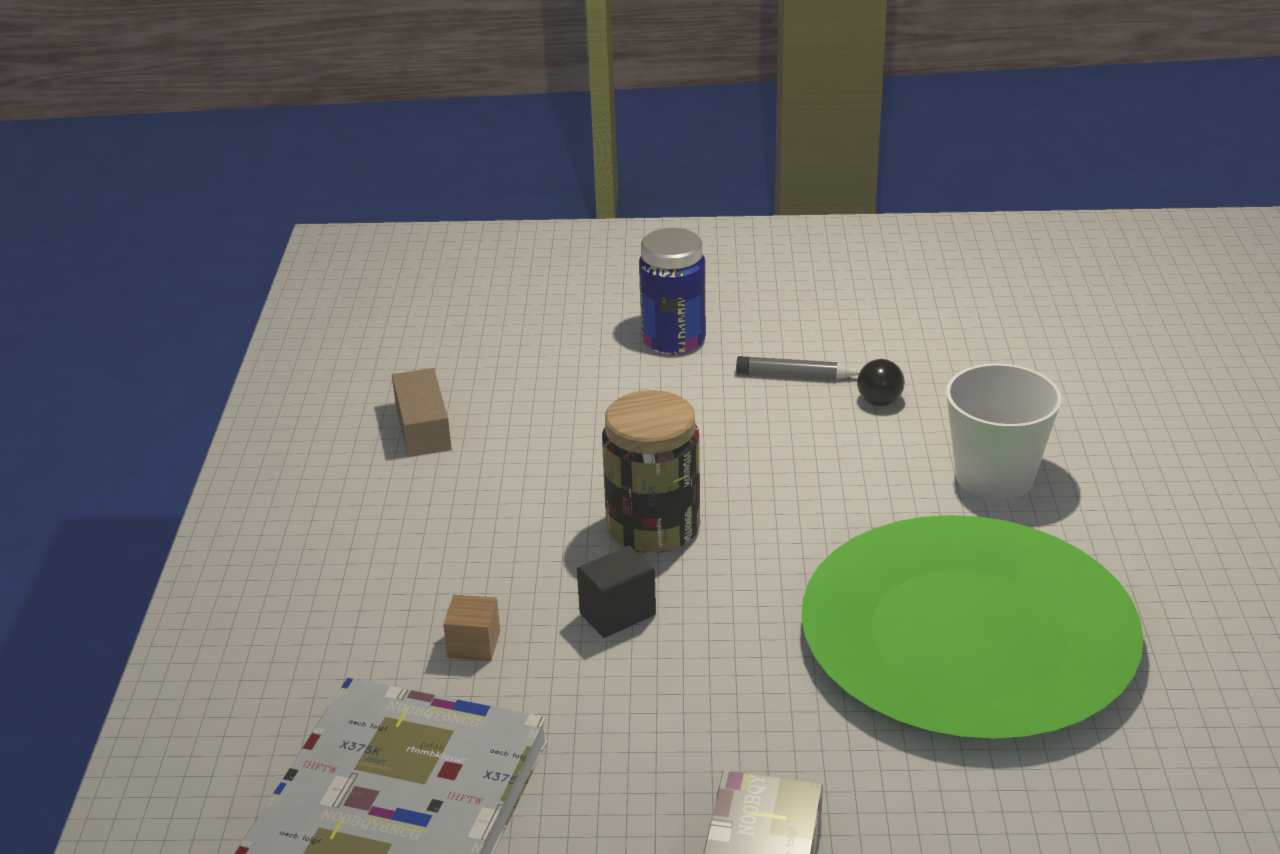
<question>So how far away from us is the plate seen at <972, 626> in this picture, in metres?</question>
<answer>Roughly 1.28 meters</answer>
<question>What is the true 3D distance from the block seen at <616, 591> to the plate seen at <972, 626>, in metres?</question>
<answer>Roughly 0.27 meters</answer>
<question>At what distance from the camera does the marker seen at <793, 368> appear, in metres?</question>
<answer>Roughly 1.56 meters</answer>
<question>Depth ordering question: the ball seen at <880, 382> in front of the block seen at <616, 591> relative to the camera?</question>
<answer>No</answer>
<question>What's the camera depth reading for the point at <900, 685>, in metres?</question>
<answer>Roughly 1.22 meters</answer>
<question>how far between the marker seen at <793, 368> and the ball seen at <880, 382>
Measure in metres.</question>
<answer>Roughly 0.09 meters</answer>
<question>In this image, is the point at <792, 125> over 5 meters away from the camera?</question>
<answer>No</answer>
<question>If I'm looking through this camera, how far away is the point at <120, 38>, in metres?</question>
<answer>Roughly 3.50 meters</answer>
